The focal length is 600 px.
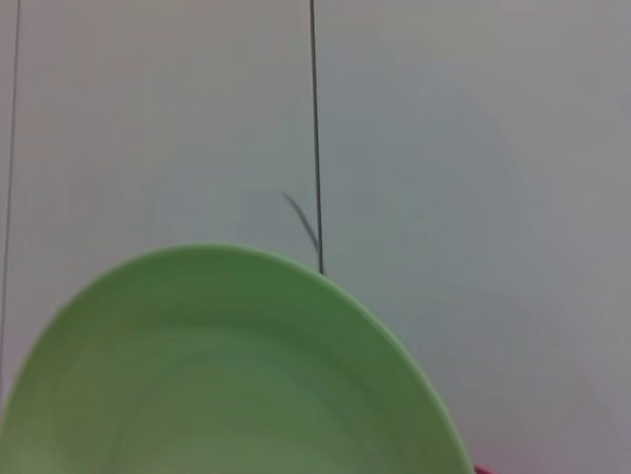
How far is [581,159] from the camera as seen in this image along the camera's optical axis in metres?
0.424

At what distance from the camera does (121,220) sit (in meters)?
0.574

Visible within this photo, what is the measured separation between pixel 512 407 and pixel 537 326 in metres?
0.060

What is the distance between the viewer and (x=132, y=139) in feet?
1.891

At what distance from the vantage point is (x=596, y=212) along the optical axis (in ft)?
1.367

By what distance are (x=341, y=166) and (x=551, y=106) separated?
0.164m

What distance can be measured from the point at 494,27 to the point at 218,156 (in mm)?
254

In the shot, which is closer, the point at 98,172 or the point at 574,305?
the point at 574,305

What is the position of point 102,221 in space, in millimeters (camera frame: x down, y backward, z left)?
(-16, -581, 213)

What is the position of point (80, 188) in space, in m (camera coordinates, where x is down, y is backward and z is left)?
(-0.049, -0.592, 0.238)

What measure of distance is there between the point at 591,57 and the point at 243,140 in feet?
0.932

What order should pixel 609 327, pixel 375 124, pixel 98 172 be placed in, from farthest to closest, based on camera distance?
1. pixel 98 172
2. pixel 375 124
3. pixel 609 327

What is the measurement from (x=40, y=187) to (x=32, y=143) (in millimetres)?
49

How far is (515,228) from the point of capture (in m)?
0.437

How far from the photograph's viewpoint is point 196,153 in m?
0.548

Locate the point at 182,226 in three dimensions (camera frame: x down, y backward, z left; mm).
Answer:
(-11, -550, 128)

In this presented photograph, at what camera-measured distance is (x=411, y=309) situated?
458mm

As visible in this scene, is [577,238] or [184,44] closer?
[577,238]

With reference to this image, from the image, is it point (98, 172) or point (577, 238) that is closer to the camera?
point (577, 238)

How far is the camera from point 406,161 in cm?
47.3

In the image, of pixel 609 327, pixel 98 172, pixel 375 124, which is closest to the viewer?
pixel 609 327

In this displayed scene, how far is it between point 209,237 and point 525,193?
10.71 inches

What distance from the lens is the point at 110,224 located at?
22.74 inches
